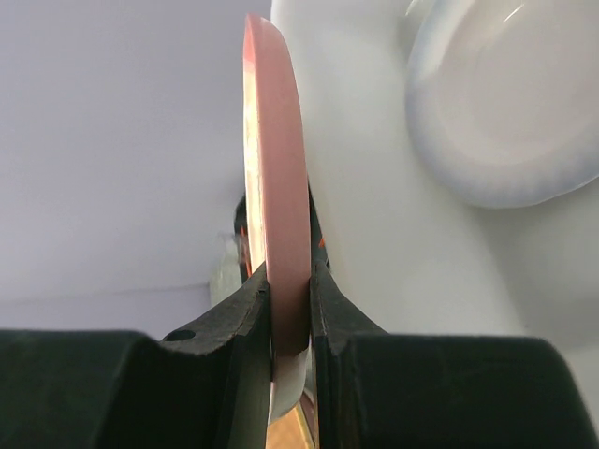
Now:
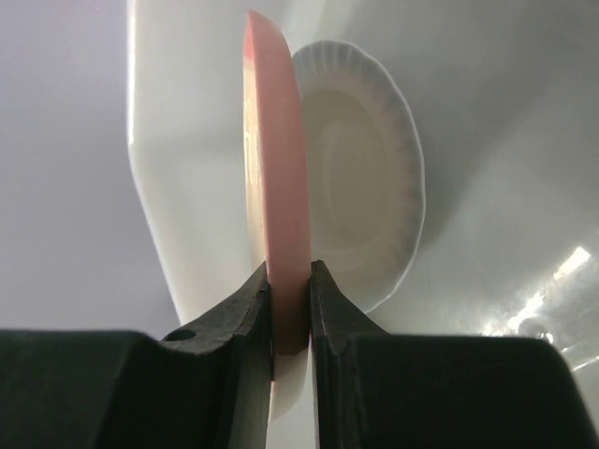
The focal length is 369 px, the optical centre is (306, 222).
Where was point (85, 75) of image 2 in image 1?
out of view
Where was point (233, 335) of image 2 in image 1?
on the gripper
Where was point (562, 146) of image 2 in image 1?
out of view
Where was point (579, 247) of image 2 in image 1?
out of view
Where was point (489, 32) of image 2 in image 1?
out of view
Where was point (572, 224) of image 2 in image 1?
out of view
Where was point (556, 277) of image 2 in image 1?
out of view
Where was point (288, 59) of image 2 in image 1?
moved
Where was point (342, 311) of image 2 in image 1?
on the gripper
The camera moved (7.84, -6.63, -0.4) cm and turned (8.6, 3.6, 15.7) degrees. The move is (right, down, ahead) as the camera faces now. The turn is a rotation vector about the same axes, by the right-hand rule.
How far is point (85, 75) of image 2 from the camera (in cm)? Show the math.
Same point in image 1: out of view, so can't triangulate
Estimated depth ≈ 33.9 cm
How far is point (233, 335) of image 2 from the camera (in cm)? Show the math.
Same point in image 1: it moves with the camera, so can't triangulate
Estimated depth ≈ 7.3 cm
